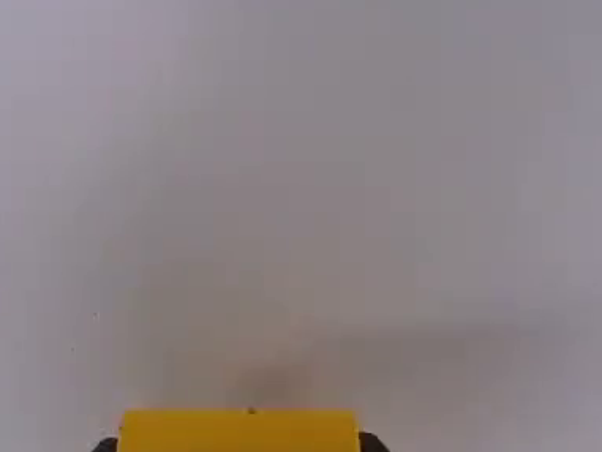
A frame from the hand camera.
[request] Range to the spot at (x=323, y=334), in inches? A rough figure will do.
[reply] Maybe 4 inches.
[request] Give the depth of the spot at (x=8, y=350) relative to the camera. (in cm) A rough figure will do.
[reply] Estimated at 11 centimetres.
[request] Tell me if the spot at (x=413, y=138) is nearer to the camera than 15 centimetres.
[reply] Yes.
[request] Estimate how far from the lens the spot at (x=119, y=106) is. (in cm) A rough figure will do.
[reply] That's 9 centimetres.
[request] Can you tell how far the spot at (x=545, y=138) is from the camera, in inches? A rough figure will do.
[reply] 4 inches or so.
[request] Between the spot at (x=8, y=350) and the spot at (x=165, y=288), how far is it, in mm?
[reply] 32 millimetres
